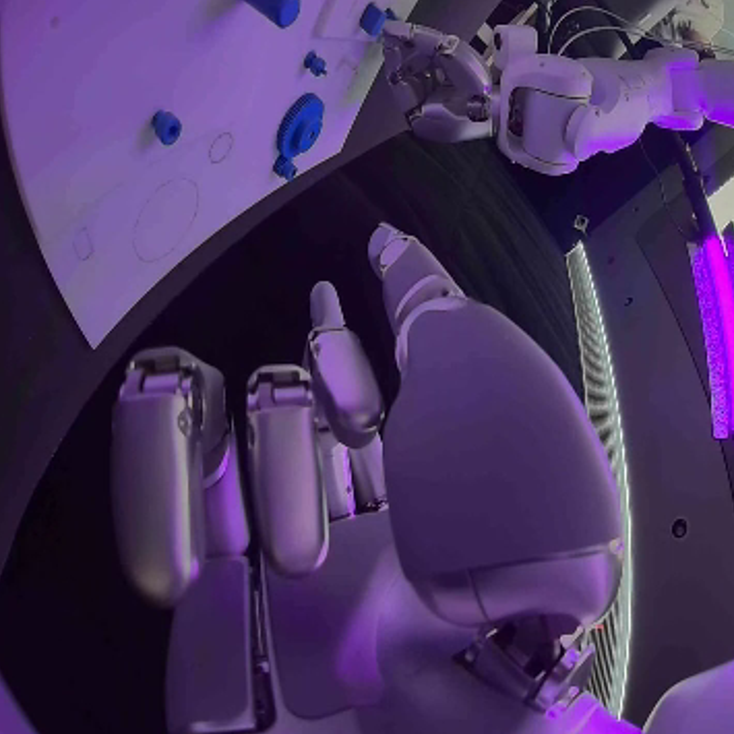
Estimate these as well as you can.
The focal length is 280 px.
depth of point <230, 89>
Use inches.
about 6 in
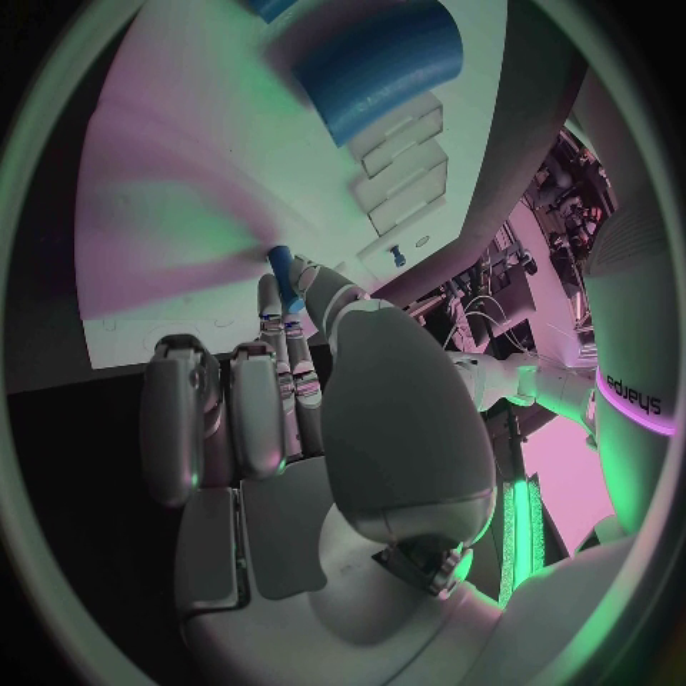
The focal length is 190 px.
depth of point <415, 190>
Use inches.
about 5 in
